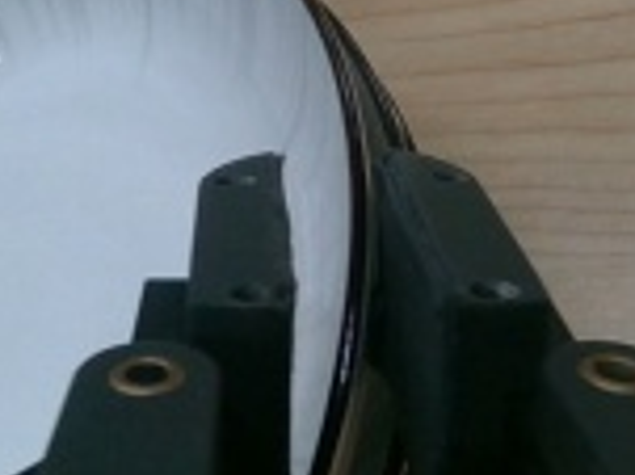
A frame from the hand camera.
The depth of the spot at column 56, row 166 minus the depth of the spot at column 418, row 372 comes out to 108 mm.
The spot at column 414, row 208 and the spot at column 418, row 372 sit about 18 mm from each other.
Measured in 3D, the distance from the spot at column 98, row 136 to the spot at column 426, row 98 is 67 mm.
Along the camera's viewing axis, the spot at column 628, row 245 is 148 mm out.
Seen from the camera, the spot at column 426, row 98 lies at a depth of 179 mm.
